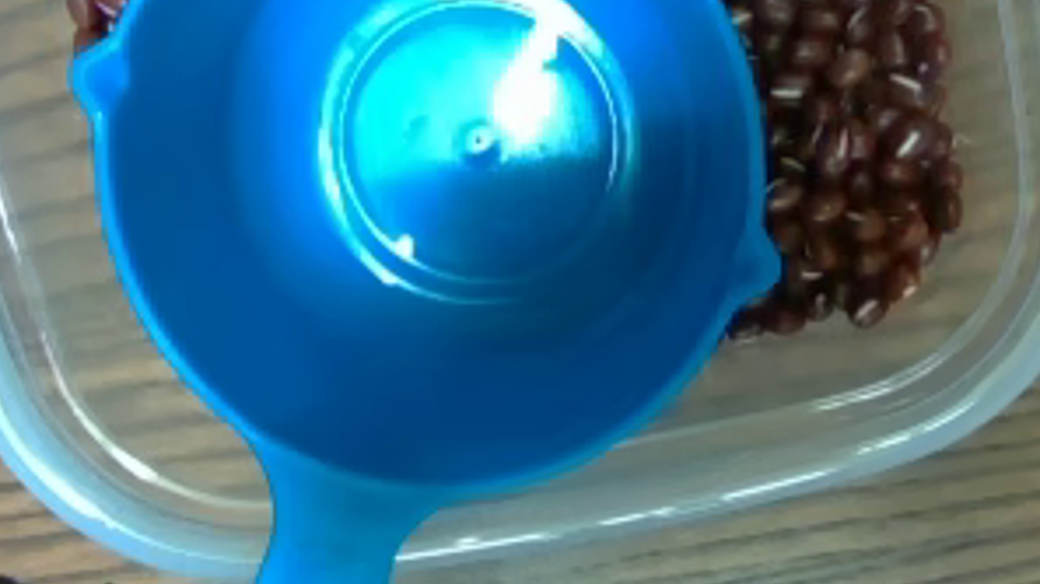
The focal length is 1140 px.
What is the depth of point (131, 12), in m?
0.141
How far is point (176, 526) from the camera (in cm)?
15.9
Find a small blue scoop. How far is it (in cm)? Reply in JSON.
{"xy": [418, 96], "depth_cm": 18.1}
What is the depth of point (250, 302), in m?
0.162
